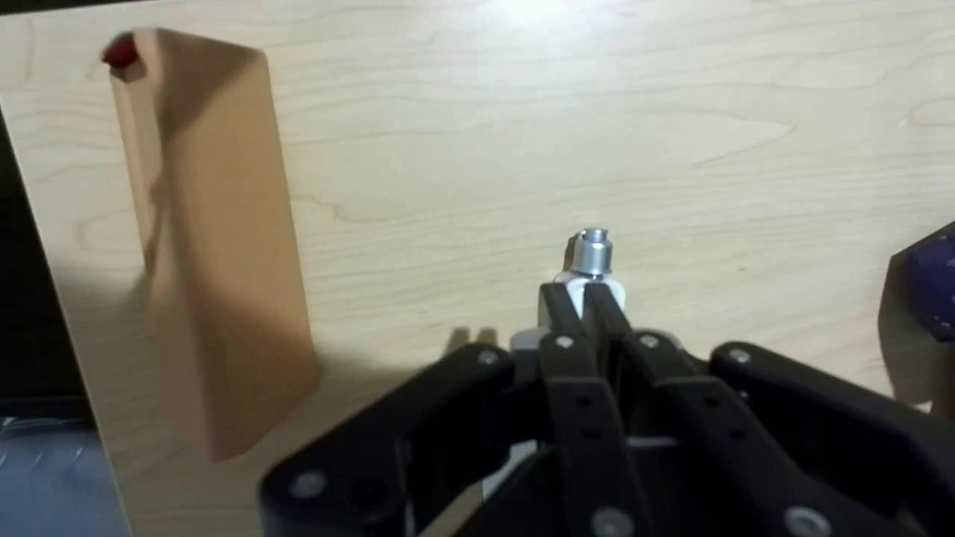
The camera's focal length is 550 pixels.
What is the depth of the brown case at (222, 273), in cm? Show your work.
Physical size: about 15.7 cm
Edges: (180, 32), (252, 445)
Apparent size = sqrt((252 - 180)^2 + (445 - 32)^2) = 419 px
Distance = focal length * physical size / apparent size = 550 * 15.7 / 419 = 20.6 cm
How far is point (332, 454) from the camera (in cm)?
9.1
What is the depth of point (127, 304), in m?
0.260
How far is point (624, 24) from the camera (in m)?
0.253
